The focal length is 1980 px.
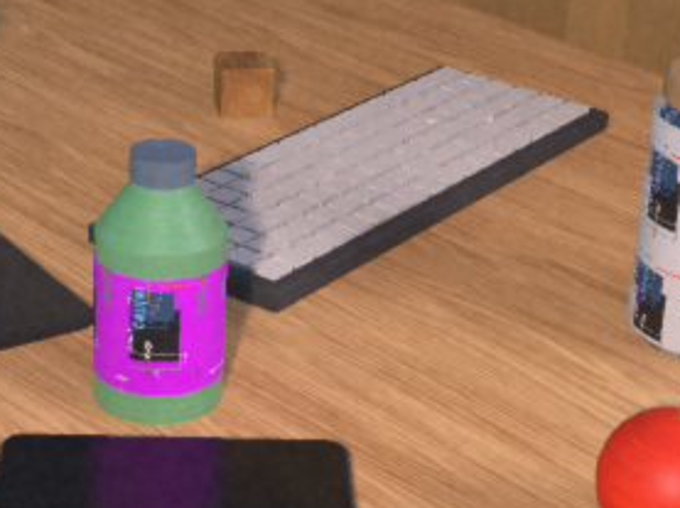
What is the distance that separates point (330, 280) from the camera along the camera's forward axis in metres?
1.058

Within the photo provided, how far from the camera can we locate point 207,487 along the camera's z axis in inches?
33.62

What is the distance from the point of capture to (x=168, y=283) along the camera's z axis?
88.5cm

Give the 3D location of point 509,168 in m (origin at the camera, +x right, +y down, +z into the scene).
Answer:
(0.102, -0.052, 1.193)

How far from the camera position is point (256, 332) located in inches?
39.59

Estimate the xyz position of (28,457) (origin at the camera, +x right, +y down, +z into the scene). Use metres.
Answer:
(-0.136, 0.089, 0.867)

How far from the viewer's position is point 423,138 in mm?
1216

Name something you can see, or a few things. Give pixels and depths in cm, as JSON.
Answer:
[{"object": "block", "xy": [244, 84], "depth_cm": 126.7}, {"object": "keyboard", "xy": [379, 177], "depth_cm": 115.5}, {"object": "bottle", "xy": [160, 293], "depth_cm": 88.7}]

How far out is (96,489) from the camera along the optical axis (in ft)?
2.778

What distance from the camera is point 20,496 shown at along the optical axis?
33.00 inches

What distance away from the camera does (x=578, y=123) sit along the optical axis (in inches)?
49.72
